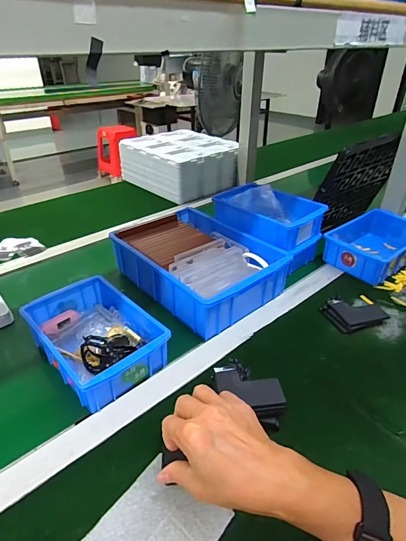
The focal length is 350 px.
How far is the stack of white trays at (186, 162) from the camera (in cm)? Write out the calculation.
Edge pixels: (121, 173), (237, 161)
True size ~ 38.5 cm
Apparent size = sqrt((237 - 121)**2 + (173 - 161)**2) = 117 px
Distance = focal length * true size / apparent size = 350 * 38.5 / 117 = 115.2 cm
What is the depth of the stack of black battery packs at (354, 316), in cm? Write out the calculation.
Edge pixels: (319, 309), (390, 318)
True size ~ 12.4 cm
Apparent size = sqrt((390 - 319)**2 + (318 - 309)**2) = 72 px
Distance = focal length * true size / apparent size = 350 * 12.4 / 72 = 60.3 cm
